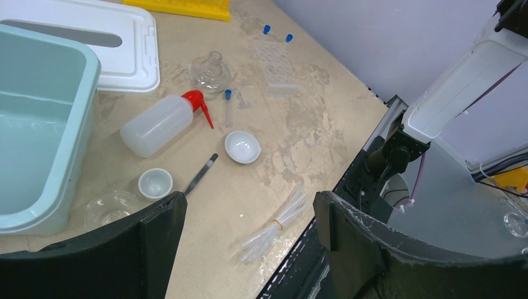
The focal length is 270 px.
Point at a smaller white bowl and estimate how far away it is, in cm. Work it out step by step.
Position in the image: (243, 146)
Opposite edges: (229, 133), (255, 159)
Size in pixels = sqrt((255 - 229)**2 + (159 - 133)**2) = 37 px
Real size ~ 6.5 cm
Distance = focal length * real size / size in pixels = 270 * 6.5 / 37 = 47.4 cm
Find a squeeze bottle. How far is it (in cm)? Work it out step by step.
Position in the image: (147, 132)
Opposite edges: (156, 103), (172, 138)
Size in pixels = sqrt((172 - 156)**2 + (138 - 103)**2) = 38 px
Real size ~ 5.9 cm
Distance = focal length * real size / size in pixels = 270 * 5.9 / 38 = 41.9 cm
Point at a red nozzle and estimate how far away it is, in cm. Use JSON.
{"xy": [193, 96], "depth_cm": 45.6}
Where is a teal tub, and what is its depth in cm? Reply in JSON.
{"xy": [50, 65], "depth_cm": 31.6}
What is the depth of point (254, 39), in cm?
65.6
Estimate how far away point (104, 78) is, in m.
0.443
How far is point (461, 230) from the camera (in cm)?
60.7
